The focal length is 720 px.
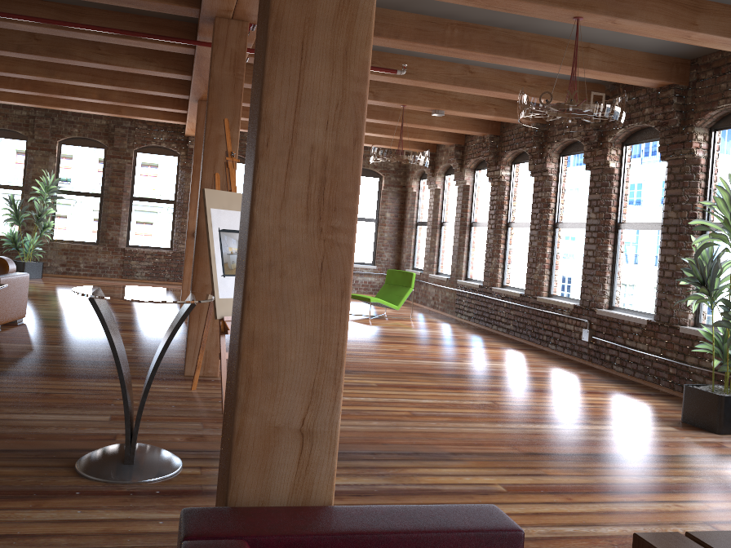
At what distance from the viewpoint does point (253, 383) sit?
1920 millimetres

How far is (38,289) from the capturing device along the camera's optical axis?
38.7 ft

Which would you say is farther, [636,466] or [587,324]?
[587,324]

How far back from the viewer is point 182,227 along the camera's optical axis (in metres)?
15.0

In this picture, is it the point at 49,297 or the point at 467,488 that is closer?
the point at 467,488

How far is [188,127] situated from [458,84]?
6.84 m

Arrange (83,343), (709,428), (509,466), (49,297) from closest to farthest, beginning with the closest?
(509,466)
(709,428)
(83,343)
(49,297)

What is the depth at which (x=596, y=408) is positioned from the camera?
6.33m

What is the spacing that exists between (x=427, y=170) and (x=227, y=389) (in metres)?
12.7

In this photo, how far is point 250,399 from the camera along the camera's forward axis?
192 cm

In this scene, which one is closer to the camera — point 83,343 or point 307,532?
point 307,532

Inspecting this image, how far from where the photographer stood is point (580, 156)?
31.5 ft

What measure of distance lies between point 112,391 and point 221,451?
3646mm

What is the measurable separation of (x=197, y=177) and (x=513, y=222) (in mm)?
4905

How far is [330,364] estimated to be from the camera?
6.46 feet

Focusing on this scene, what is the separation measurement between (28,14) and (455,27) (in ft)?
13.8

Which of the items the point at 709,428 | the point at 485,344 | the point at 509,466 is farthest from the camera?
the point at 485,344

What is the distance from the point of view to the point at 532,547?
329cm

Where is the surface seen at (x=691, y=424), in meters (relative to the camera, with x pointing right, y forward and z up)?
(2.67, 6.03, -1.23)

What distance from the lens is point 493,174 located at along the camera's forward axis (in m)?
11.7

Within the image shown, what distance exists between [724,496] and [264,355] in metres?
3.46

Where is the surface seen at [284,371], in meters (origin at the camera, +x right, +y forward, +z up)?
(-0.22, 1.94, -0.26)

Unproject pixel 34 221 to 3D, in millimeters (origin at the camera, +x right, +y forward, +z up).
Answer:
(-6326, 13727, 1007)
